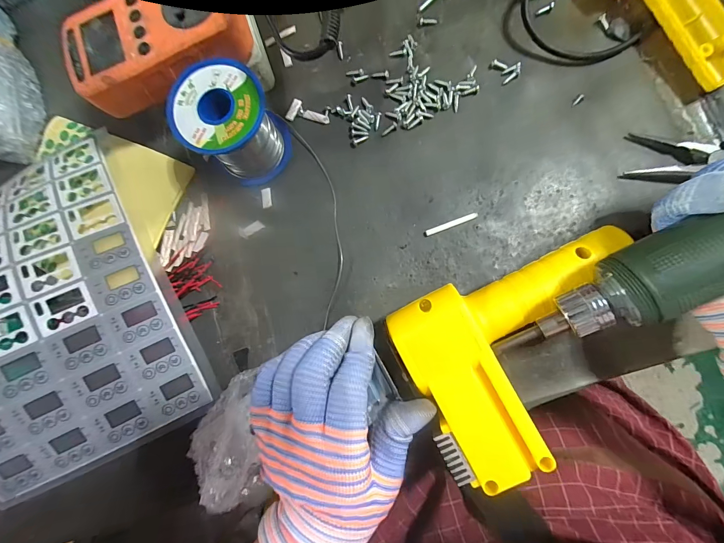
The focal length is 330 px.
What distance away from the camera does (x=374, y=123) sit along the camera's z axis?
27.0 cm

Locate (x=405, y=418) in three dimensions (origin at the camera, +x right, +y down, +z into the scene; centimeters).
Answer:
(2.6, 8.7, 19.5)

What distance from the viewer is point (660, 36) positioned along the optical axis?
249 millimetres

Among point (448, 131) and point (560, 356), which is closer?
point (560, 356)

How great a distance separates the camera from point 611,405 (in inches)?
11.99

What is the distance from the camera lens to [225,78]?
0.730ft

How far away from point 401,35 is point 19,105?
0.35 m

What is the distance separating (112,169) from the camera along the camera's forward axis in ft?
0.94

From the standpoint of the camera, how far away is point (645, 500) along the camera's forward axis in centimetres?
24.3

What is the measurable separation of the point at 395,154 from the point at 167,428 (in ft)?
0.94

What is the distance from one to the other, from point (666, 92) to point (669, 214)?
150mm

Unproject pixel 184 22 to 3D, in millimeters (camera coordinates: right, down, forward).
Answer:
(-121, -170, 226)

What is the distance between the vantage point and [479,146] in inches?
10.16

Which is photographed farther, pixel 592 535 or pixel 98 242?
pixel 98 242

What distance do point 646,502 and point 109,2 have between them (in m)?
0.53

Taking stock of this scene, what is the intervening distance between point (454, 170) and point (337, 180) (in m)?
0.09

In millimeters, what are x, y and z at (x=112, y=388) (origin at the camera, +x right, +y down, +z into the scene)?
(-191, 90, 253)

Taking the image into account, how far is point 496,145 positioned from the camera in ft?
0.84

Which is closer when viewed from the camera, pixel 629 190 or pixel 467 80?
pixel 629 190

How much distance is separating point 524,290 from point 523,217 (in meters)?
0.08

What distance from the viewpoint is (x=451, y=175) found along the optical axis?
0.26 metres
